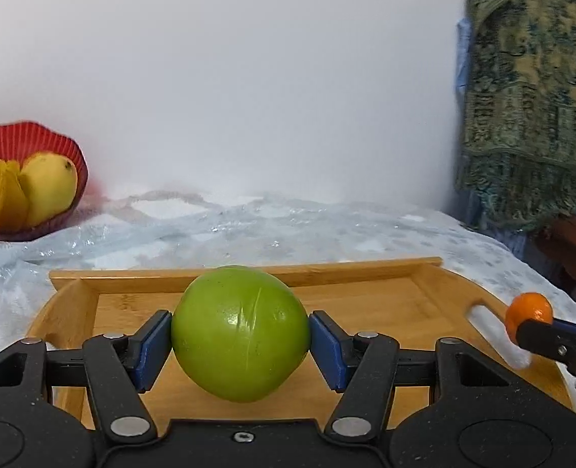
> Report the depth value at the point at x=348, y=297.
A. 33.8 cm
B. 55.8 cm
A
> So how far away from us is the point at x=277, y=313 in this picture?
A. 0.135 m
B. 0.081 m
A
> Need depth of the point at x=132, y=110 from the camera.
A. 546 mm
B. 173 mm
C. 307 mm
A
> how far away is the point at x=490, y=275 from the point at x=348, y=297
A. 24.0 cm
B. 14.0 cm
A
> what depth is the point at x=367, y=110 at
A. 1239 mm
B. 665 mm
B
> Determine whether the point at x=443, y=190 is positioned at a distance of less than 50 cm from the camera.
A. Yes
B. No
B
